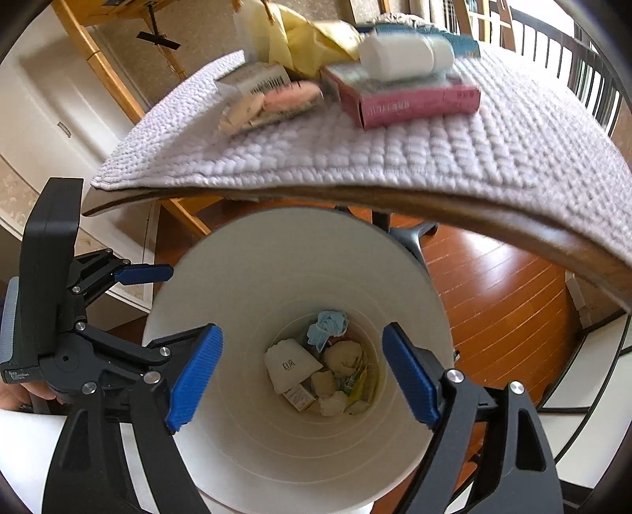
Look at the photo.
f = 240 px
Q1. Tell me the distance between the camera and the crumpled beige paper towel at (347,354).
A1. Estimated at 352 millimeters.

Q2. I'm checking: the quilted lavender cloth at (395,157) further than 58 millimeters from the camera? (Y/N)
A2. Y

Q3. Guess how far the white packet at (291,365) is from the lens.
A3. Roughly 354 millimeters from the viewpoint.

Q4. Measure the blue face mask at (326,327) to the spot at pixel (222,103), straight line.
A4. I get 328 millimeters.

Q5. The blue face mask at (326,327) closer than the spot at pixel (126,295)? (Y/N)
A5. Y

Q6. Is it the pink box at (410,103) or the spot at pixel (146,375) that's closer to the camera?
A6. Going with the spot at pixel (146,375).

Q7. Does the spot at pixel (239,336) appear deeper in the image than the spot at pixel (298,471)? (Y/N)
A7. Y

